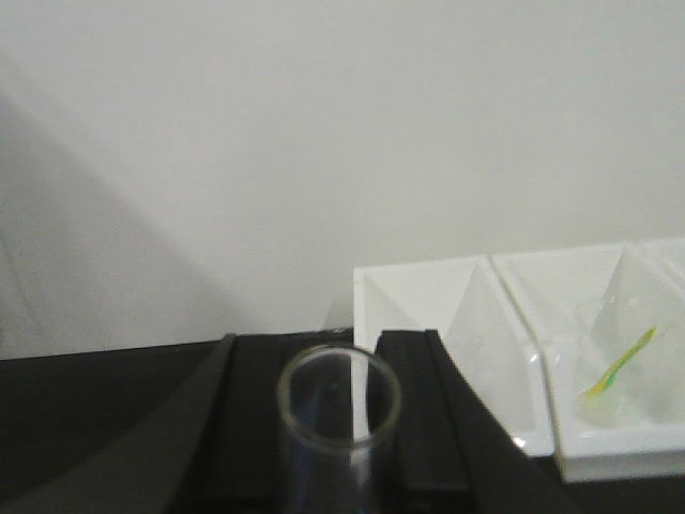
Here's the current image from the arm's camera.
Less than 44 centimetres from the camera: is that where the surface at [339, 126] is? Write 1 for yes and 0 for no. 0
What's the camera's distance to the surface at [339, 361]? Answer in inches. 3.9 inches
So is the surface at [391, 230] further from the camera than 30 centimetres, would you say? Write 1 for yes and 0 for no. 1
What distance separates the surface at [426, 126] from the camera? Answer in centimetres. 61.5 centimetres
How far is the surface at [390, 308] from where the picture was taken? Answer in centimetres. 62.7 centimetres
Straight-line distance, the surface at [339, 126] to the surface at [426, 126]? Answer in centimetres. 10.1 centimetres
